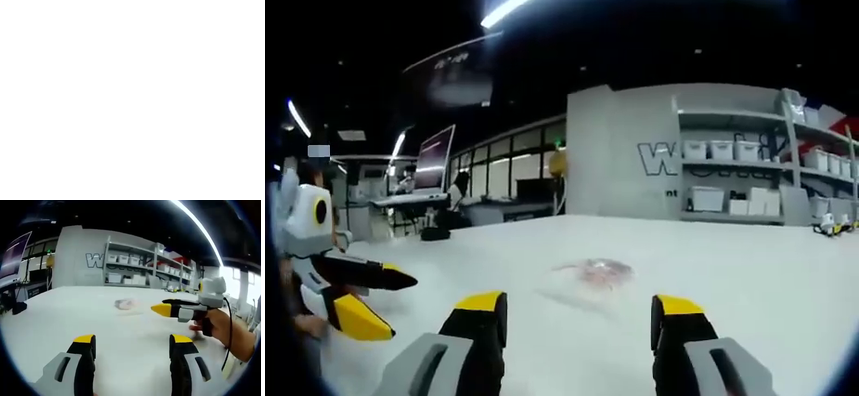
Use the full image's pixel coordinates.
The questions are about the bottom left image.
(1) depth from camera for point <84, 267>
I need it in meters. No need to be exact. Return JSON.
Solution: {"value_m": 2.28}
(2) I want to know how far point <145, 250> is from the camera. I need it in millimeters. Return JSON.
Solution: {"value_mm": 2469}
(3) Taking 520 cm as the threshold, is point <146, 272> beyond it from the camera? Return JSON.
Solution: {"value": false}
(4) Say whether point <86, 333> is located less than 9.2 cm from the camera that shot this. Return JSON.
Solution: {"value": false}
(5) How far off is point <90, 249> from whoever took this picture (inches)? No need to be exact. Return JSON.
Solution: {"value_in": 87}
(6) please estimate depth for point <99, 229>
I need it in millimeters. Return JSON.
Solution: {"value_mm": 2132}
